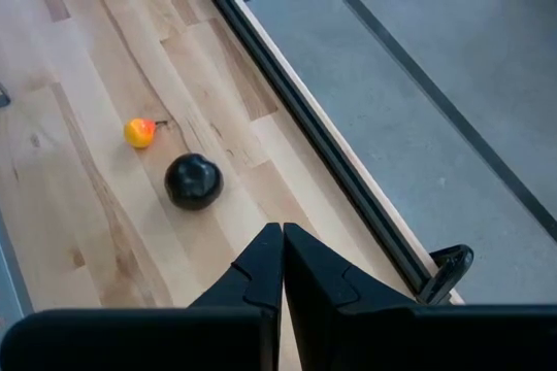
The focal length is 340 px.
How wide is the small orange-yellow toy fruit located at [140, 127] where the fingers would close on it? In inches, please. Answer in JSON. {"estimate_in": 1.2}
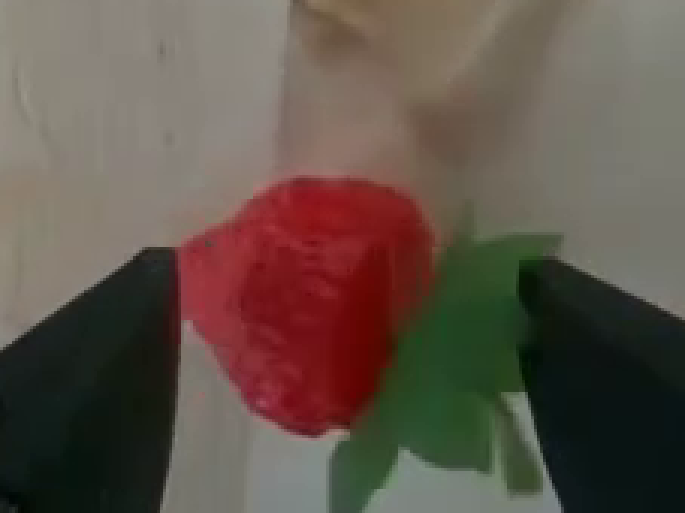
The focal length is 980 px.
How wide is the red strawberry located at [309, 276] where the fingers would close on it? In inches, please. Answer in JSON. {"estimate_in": 1.3}
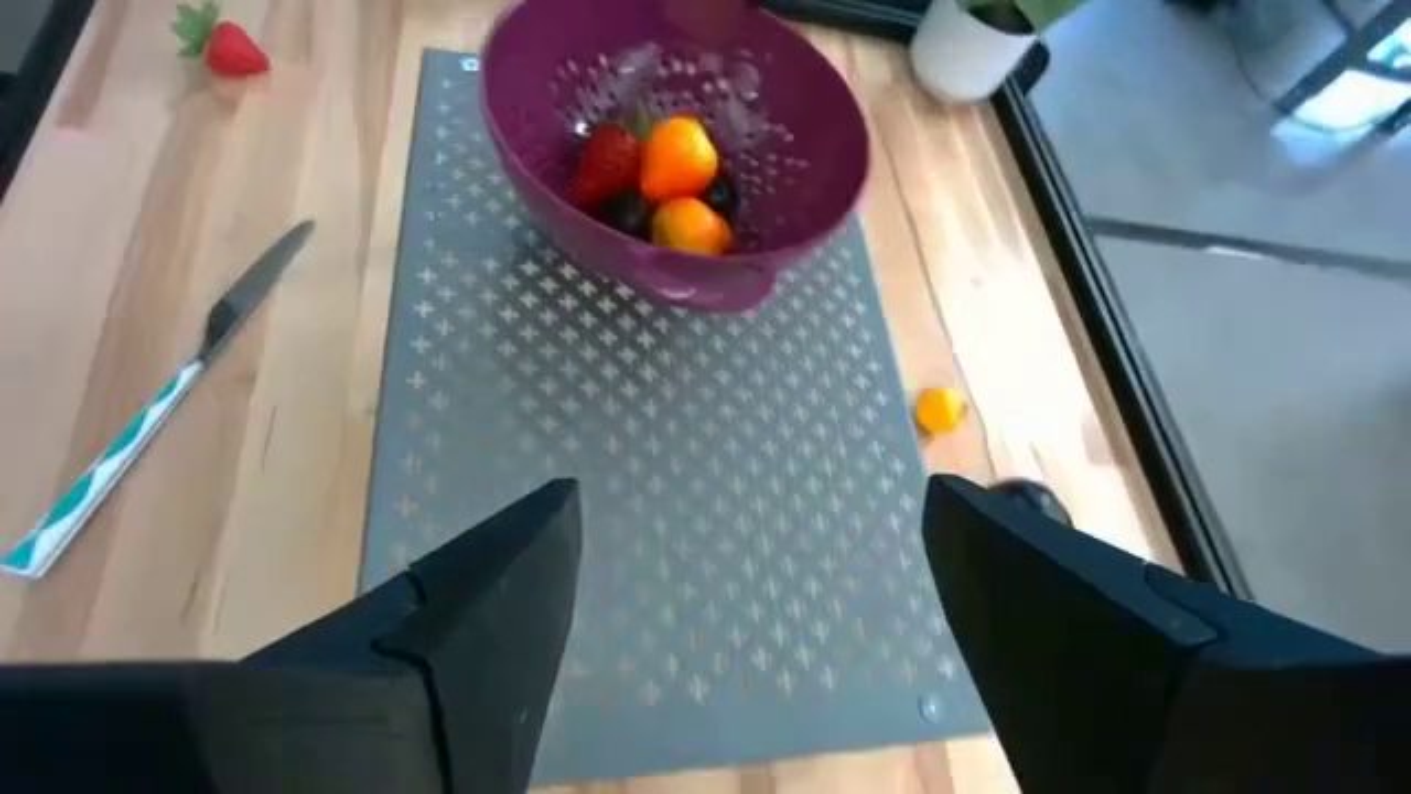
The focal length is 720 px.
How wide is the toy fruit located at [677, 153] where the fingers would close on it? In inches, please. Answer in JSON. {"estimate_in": 1.2}
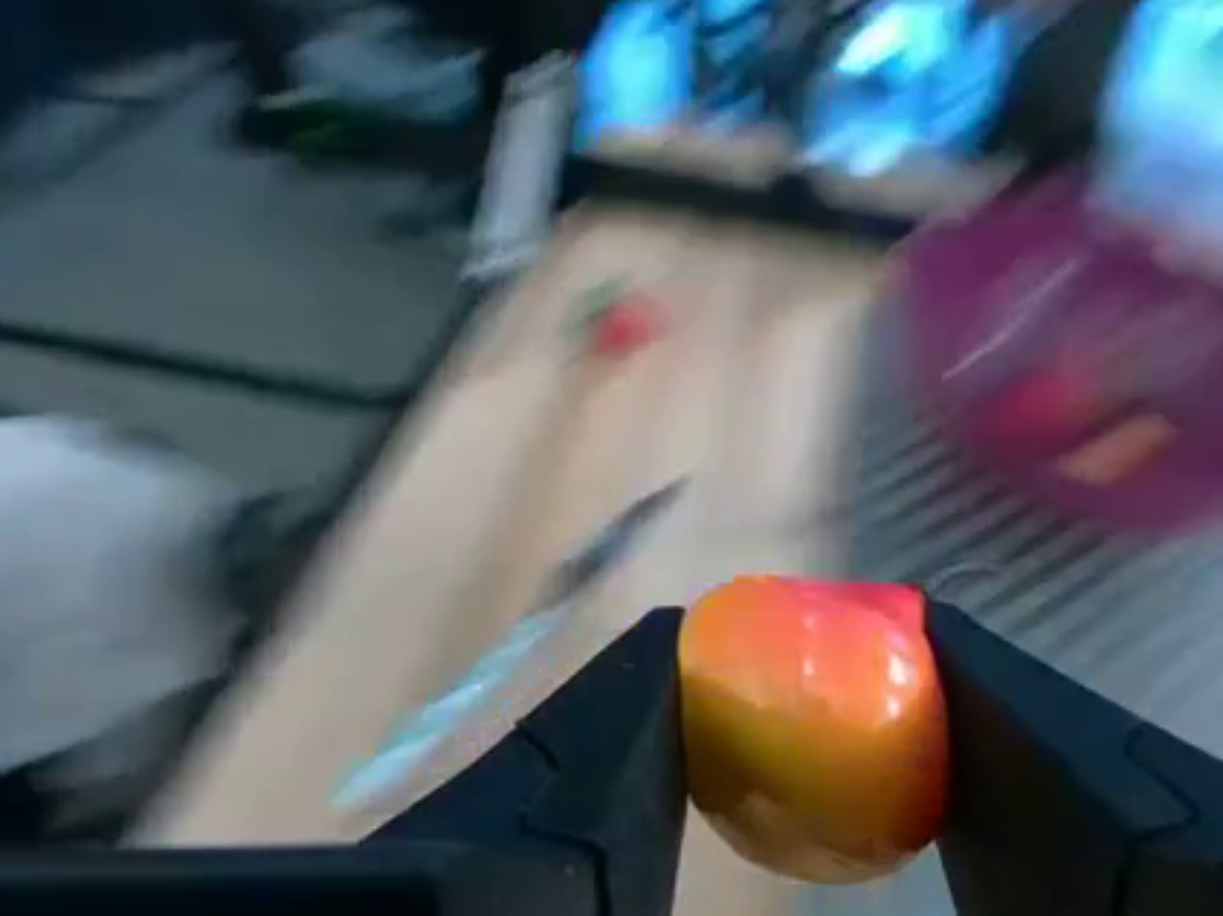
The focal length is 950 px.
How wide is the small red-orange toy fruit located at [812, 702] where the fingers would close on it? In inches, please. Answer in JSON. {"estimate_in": 1.0}
